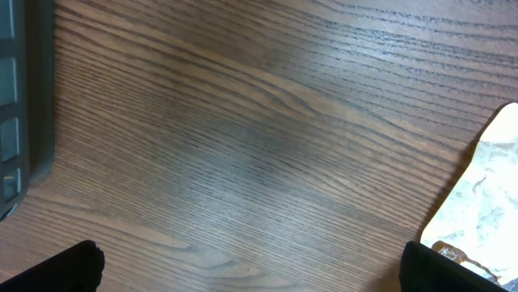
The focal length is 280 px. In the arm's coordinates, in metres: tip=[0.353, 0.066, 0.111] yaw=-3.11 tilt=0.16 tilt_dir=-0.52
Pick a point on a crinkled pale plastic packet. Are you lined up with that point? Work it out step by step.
Crinkled pale plastic packet: pixel (475, 228)
Going straight down, the gripper lands at: (267, 146)
Gap right in the image ≈ 0.146 m
Gap up in the image ≈ -0.048 m
Image right, in the arm's axes = (cos(yaw), sin(yaw)) = (cos(-3.11), sin(-3.11)) = (-1.000, -0.032)
Image up, in the arm's axes = (-sin(yaw), cos(yaw)) = (0.032, -1.000)
Move = gap right · image right + gap up · image up = 0.146 · (-1.000, -0.032) + (-0.048) · (0.032, -1.000) = (-0.148, 0.043) m
Target = tip + move = (0.353, 0.066) + (-0.148, 0.043) = (0.205, 0.109) m
Distance to move = √((-0.148)² + 0.043²) = 0.154 m
Lined up (within 0.02 m)? 0.154 ≥ 0.02, so no
